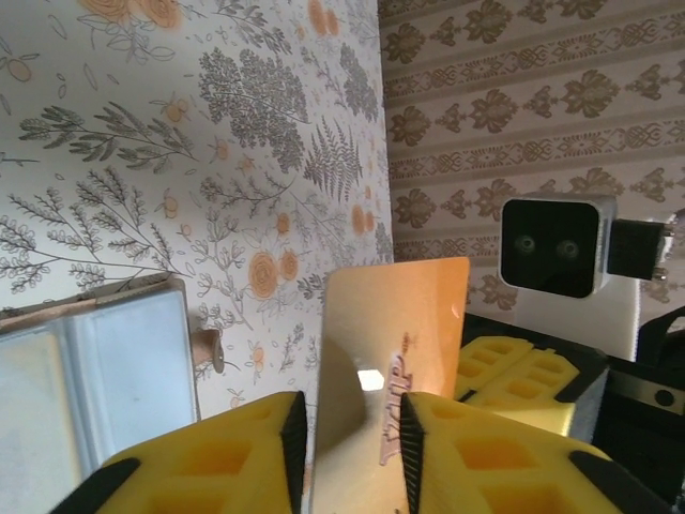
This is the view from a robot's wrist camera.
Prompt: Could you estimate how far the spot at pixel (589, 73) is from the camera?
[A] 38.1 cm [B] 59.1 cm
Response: [B] 59.1 cm

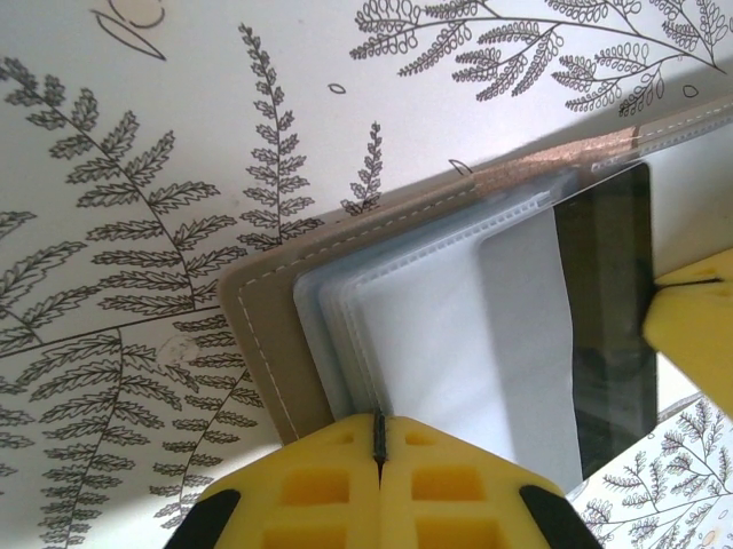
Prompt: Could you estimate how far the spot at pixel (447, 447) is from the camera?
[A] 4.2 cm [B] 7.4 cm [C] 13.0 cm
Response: [B] 7.4 cm

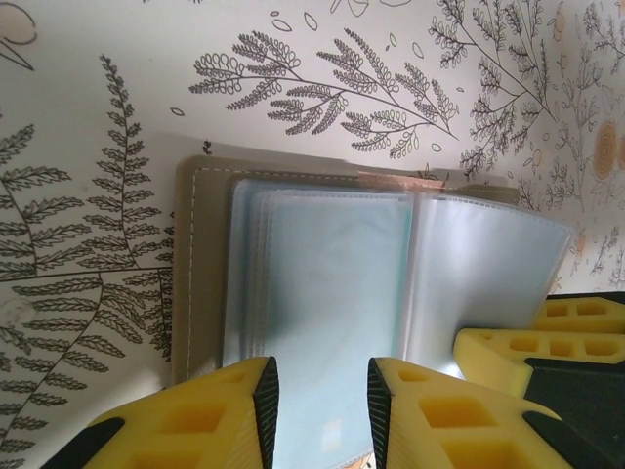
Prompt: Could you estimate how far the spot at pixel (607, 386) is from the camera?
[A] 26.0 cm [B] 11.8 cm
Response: [B] 11.8 cm

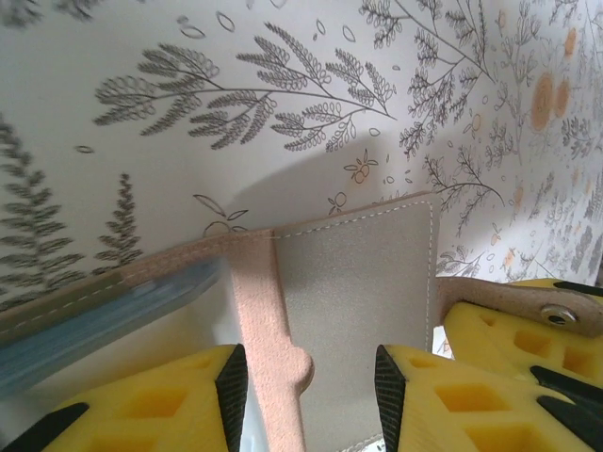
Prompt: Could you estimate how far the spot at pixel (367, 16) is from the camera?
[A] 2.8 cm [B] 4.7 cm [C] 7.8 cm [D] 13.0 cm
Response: [D] 13.0 cm

